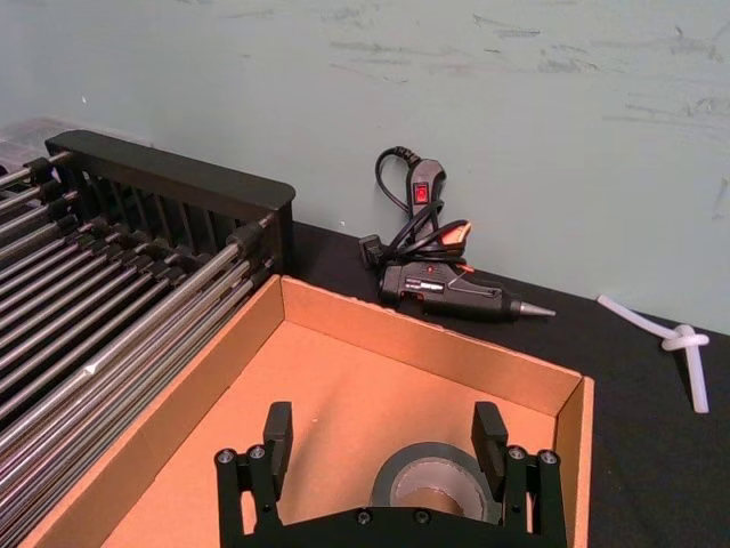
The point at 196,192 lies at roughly 29.8 centimetres from the camera.
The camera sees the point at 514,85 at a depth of 27.9 centimetres.
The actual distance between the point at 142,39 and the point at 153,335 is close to 29.4 centimetres.
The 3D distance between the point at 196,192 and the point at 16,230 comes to 15.2 centimetres.
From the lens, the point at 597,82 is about 26.0 centimetres away.
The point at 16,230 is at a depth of 33.0 centimetres.
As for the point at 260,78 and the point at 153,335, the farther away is the point at 260,78.
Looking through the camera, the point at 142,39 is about 37.9 centimetres away.
